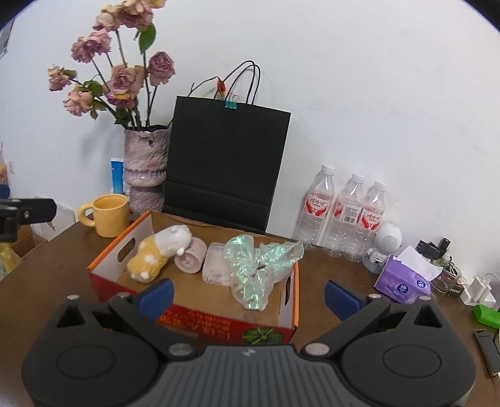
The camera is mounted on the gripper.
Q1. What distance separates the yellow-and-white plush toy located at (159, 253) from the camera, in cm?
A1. 39.9 centimetres

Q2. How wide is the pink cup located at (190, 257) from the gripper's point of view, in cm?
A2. 4.1 centimetres

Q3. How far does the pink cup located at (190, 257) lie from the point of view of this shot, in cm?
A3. 42.4 centimetres

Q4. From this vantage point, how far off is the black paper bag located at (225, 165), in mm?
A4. 475 millimetres

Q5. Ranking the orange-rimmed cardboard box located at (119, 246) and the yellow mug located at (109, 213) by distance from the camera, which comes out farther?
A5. The yellow mug

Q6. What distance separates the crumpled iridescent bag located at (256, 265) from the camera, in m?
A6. 0.408 metres

